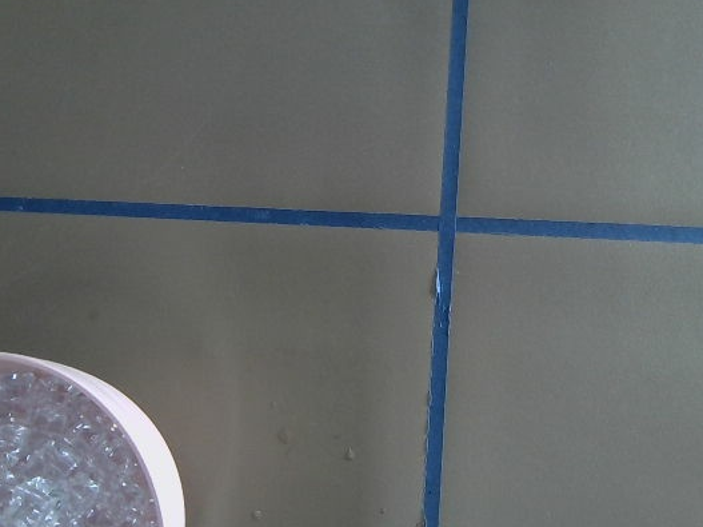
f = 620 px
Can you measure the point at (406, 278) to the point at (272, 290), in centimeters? 9 centimetres.
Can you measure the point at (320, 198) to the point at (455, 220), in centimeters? 9 centimetres.
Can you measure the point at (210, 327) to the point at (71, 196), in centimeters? 13 centimetres.
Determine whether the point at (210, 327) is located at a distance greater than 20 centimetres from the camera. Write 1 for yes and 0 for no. 1
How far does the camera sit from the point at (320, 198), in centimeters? 41 centimetres.
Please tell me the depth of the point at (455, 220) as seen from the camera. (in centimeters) 39 centimetres.
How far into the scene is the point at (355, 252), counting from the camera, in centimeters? 40 centimetres.
